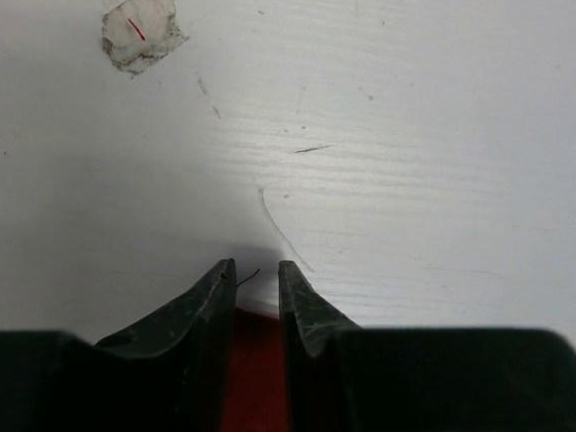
Query: Can you tell how far pixel (501, 68) is from the camera in cm? Round it.
Result: 16 centimeters
Query: Can you tell how far pixel (291, 29) is from the camera in cm? Round it.
Result: 14 centimeters
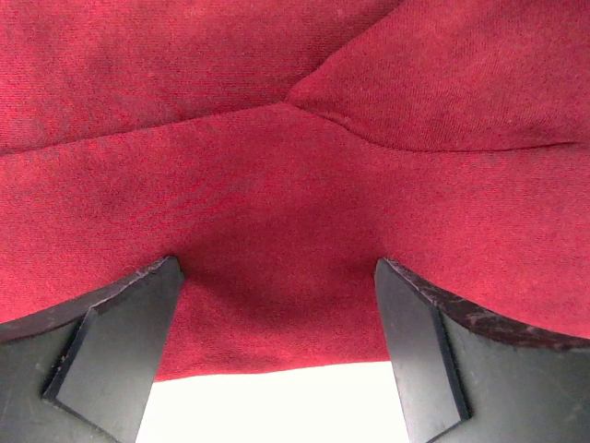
Query: Can you tell how far pixel (445, 217) is from the camera in cm? Round it.
Result: 13 centimeters
Query: Can you tell how far pixel (183, 98) is from the camera in cm? Round it.
Result: 12 centimeters
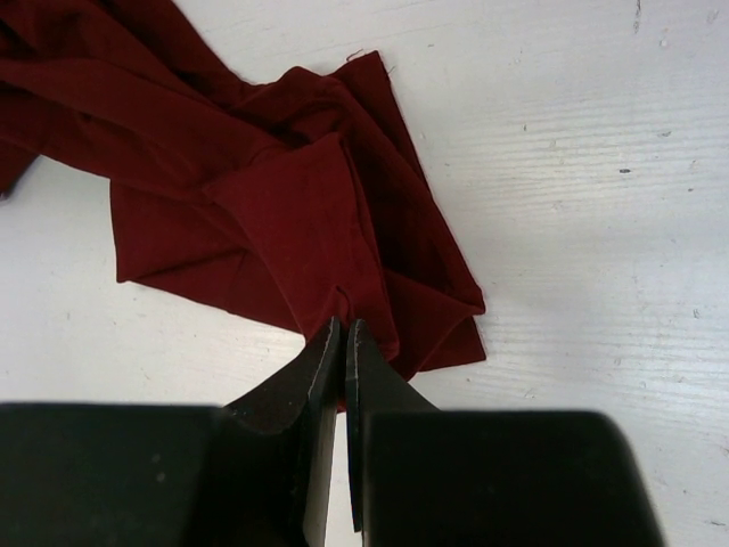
Query: Can you tell how far pixel (219, 112) is from the camera in cm? Round it.
Result: 27 centimeters
Query: Can you tell how far pixel (473, 290) is from the camera in cm? Round it.
Result: 25 centimeters
